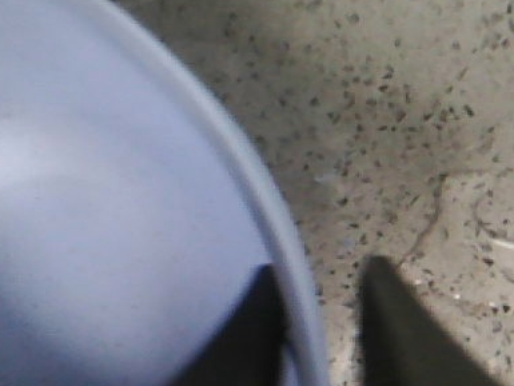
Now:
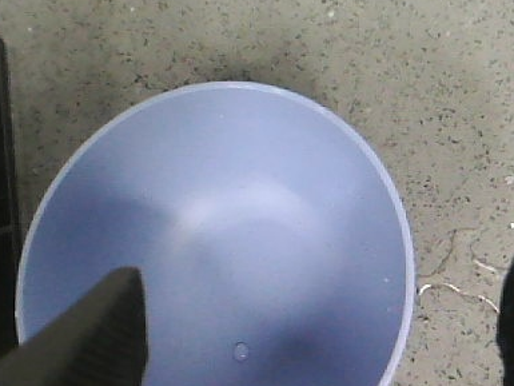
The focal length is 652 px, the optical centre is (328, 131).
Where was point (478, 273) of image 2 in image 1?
[490, 259]
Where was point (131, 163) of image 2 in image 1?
out of view
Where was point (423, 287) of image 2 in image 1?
hidden
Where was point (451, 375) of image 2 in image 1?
out of view
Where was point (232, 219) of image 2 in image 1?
[1, 177]
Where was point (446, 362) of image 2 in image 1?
out of view
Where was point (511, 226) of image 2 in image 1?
out of view
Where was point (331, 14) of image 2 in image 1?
out of view
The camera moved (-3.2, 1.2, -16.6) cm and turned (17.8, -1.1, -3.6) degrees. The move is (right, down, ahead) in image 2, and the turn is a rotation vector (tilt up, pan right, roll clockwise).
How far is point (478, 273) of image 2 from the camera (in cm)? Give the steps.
Same point in image 1: (490, 259)
Lens distortion: small
With the camera's turn undone = (490, 259) rotated by (-17.8, 1.1, 3.6) degrees = (508, 505)
Disparity in y = 505 - 273 = 232 px
Pixels from centre = 505 - 131 = 374 px
Depth = (focal length * move down - pixels from centre * move ahead) / disparity = (652 * 1.2 - 374 * (-16.6)) / 232 = (782.4 - (-6208.4)) / 232 = 6990.8 / 232 = 30.1 cm
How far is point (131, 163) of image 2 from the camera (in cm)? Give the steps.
Same point in image 1: out of view, so can't triangulate
Depth ≈ 28.1 cm
